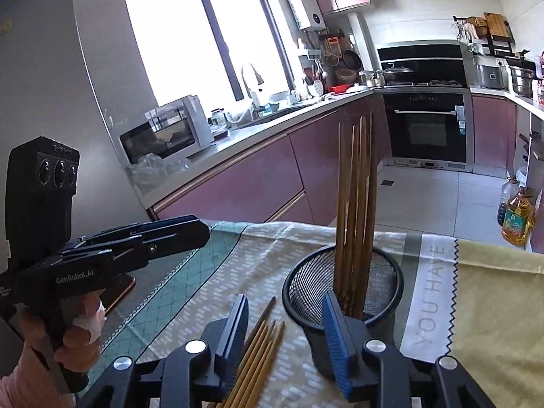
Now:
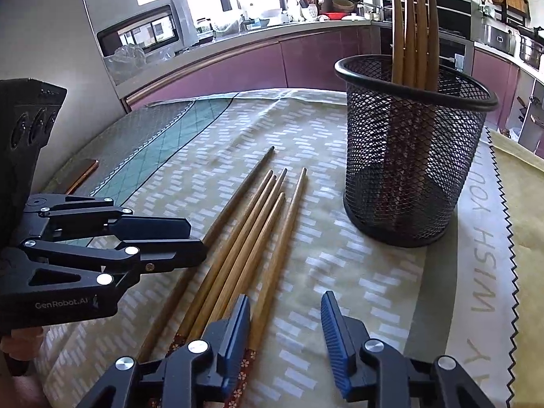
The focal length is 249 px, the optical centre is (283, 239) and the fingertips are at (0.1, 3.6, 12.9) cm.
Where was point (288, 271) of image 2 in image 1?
[269, 397]
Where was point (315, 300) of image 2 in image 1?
out of view
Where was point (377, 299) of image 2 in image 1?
out of view
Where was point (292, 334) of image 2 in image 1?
out of view
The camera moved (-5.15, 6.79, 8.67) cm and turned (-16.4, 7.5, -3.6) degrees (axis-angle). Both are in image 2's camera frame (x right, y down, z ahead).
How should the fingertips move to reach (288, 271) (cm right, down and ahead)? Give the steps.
Match in image 1: (269, 397)
Lens distortion: too large to triangulate
Estimated depth ≈ 14.4 cm
Right of the camera = (x - centre x) * depth / focal length = (288 - 283) * 14.4 / 249 = 0.3 cm
Down from the camera = (y - centre y) * depth / focal length = (271 - 239) * 14.4 / 249 = 1.9 cm
Offset = (right, down, depth) - fingertips = (0.3, 1.9, 14.4) - (0.1, 3.6, 12.9) = (0.2, -1.7, 1.5) cm
Would closing now pinch that exact spot? no
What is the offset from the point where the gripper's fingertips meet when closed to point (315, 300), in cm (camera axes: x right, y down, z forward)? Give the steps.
Match in image 1: out of view, so can't triangulate
Estimated depth ≈ 13.0 cm
Right of the camera = (x - centre x) * depth / focal length = (315 - 283) * 13.0 / 249 = 1.7 cm
Down from the camera = (y - centre y) * depth / focal length = (300 - 239) * 13.0 / 249 = 3.2 cm
Offset = (right, down, depth) - fingertips = (1.7, 3.2, 13.0) - (0.1, 3.6, 12.9) = (1.6, -0.4, 0.1) cm
Would closing now pinch that exact spot? yes
